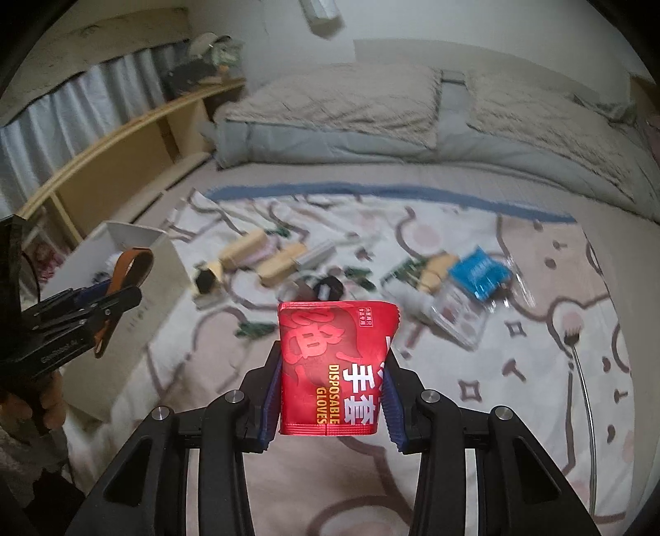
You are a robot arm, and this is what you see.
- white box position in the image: (161, 288)
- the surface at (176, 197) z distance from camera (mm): 674
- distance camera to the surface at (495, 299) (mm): 285
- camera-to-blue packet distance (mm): 285
